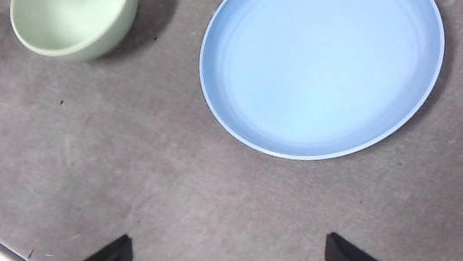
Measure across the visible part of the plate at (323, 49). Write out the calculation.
Actual size ≈ 20.1 cm
Opposite edges: (199, 78), (443, 29)
Size in the image = sqrt((443 - 199)^2 + (78 - 29)^2) = 249 px
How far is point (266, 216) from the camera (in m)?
0.326
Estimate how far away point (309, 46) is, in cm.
36.1
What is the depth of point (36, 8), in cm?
42.1
